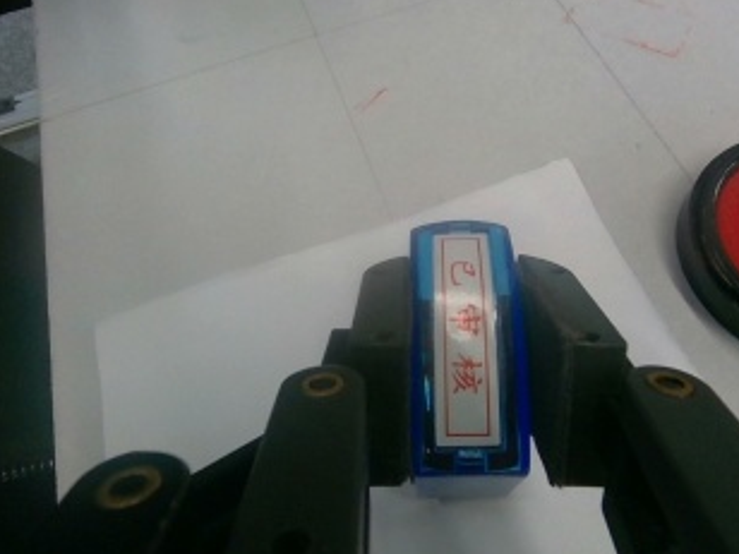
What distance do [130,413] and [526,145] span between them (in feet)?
0.47

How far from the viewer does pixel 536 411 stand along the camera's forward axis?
3.16 inches

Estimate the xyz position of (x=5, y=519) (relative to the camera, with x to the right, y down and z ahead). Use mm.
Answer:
(-103, 69, 158)

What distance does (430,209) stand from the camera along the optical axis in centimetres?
16.2

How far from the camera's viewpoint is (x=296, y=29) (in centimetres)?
20.5

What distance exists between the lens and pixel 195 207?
0.576ft

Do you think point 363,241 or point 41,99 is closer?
point 363,241

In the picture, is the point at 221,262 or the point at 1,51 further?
the point at 1,51

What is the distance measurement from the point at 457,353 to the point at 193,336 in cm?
10.0

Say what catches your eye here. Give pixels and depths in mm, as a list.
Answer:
- blue stamp (466, 356): 79 mm
- mat (632, 39): 181 mm

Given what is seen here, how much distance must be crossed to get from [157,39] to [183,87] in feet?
0.10

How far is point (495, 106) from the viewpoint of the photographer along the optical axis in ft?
0.58

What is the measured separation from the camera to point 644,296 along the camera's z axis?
14.0 centimetres

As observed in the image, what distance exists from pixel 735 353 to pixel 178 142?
0.19 m

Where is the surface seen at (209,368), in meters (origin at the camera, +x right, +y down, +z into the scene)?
(-0.044, 0.025, 0.151)

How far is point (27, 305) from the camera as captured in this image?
18.7cm

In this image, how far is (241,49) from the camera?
0.20m

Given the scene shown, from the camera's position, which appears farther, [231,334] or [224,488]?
[231,334]
